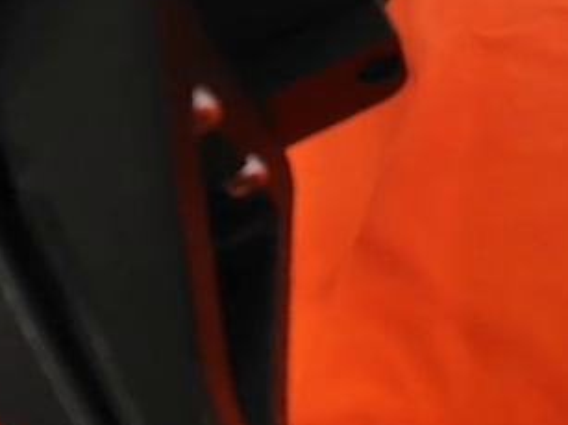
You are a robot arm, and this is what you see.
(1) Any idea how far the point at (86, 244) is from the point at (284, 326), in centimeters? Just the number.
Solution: 4
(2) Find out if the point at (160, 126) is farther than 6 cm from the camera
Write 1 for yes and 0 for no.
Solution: 1
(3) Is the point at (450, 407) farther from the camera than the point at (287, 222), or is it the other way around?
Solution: point at (450, 407)
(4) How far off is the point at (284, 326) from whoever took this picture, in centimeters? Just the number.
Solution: 13
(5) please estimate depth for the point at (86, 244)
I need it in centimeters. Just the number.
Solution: 9
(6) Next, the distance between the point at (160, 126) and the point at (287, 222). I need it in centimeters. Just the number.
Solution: 5
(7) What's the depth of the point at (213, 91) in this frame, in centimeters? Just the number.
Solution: 11
